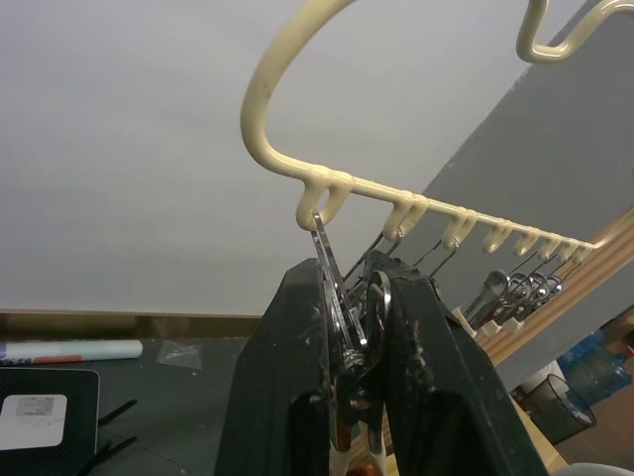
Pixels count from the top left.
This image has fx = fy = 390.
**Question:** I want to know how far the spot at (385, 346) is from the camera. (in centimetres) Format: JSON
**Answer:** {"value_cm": 7.6}

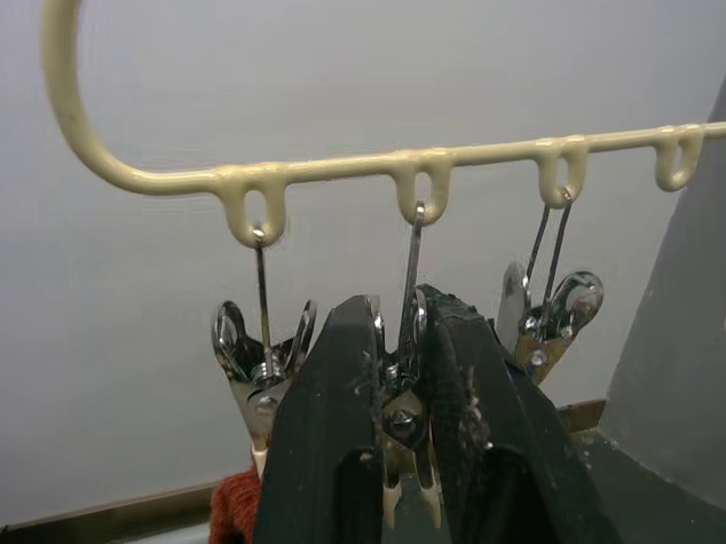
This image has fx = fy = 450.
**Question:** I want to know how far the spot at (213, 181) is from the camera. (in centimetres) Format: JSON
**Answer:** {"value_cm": 10.7}

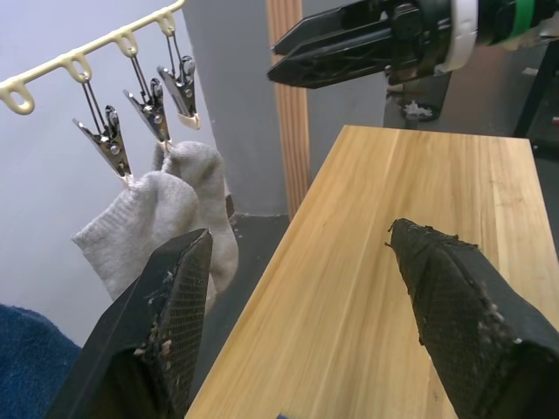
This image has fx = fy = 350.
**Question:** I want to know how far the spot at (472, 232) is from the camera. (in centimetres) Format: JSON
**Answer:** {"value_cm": 37.2}

